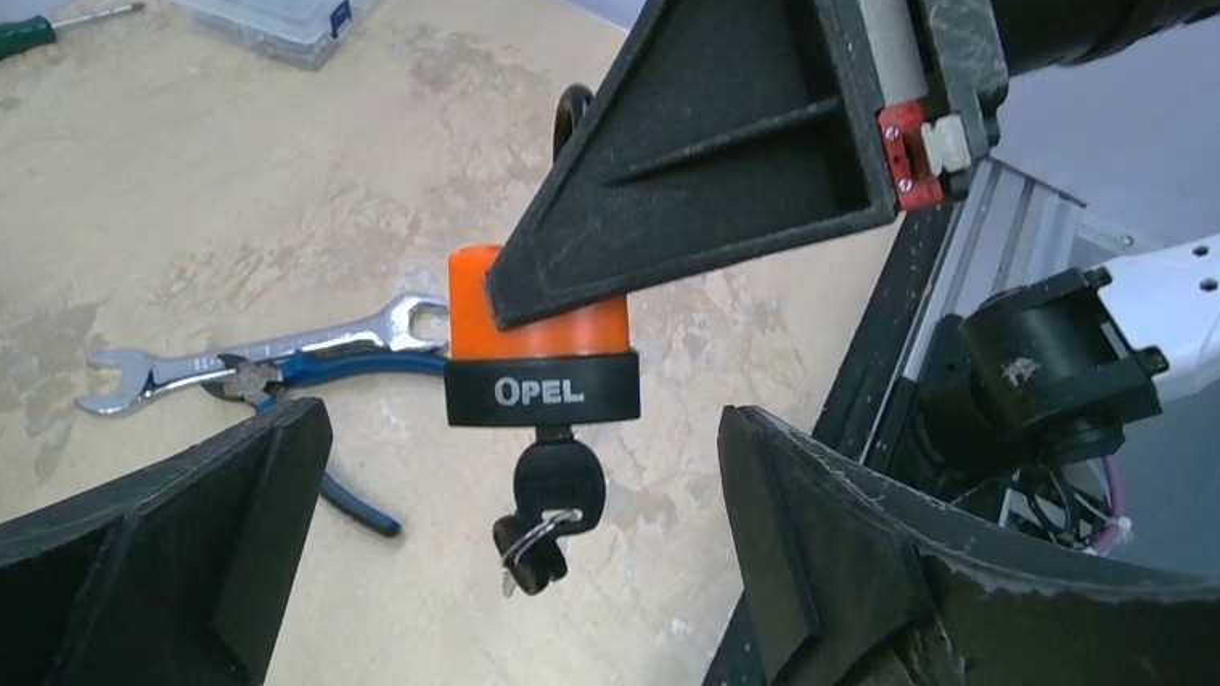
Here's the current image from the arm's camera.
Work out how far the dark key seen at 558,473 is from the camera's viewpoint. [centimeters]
15.9 centimeters

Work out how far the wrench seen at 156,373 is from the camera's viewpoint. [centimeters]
41.6 centimeters

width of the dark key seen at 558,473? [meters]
0.021 meters

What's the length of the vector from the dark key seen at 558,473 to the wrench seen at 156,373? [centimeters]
35.4 centimeters

